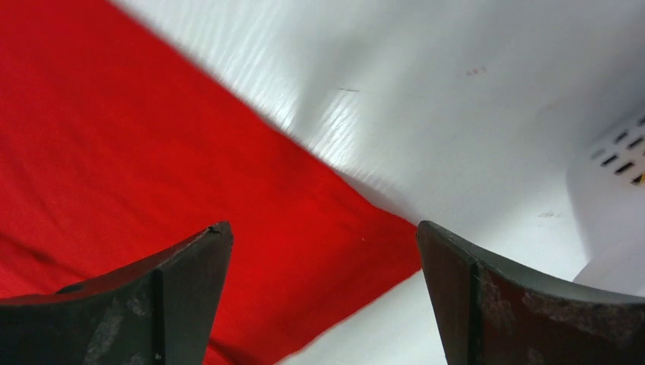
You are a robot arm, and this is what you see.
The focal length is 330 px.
depth from camera for the basket at (605, 190)
A rough figure will do. Don't use digits.
Answer:
One hundred forty-five millimetres
i need the depth for the point at (459, 195)
A rough figure will do. Don't use digits.
Answer:
One hundred ninety-two millimetres
Report the point-to-point distance between the point at (19, 59) and the basket at (605, 190). A rough figure will do. Don't use digits.
Answer:
Three hundred twenty-five millimetres
What's the camera's distance to the point at (93, 107)? A rough figure will do. Don't use digits.
Answer:
Two hundred five millimetres
How far is the point at (274, 266) from me, looking through this camera? A rough figure will do. Don't use digits.
Answer:
Two hundred forty-one millimetres
The point at (551, 290): less than 150 millimetres from camera? Yes or no?
Answer:
Yes
From where the camera stands, is the point at (256, 190) or the point at (617, 90) closer?
Answer:
The point at (617, 90)
Could you estimate how far the point at (19, 59) is from the camera? A rough figure will do. Don't use digits.
Answer:
One hundred ninety-eight millimetres
